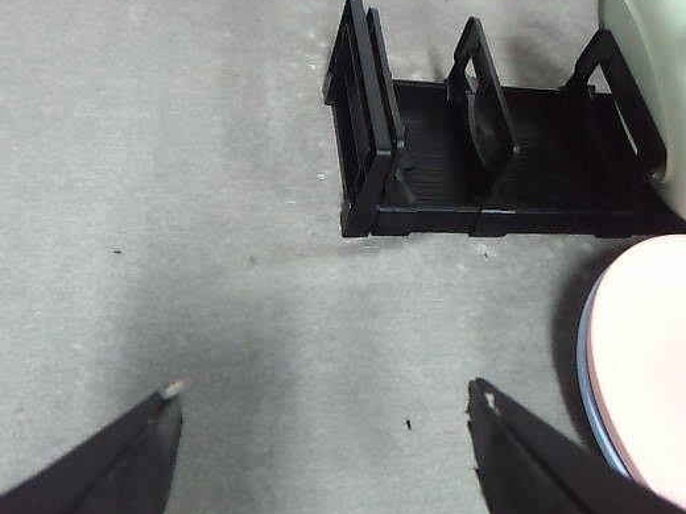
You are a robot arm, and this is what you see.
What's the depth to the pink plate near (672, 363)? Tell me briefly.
The camera is 36.4 centimeters from the pink plate near (672, 363).
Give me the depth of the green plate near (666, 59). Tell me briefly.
Looks like 29.6 centimeters.
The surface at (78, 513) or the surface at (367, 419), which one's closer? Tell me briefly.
The surface at (78, 513) is closer.
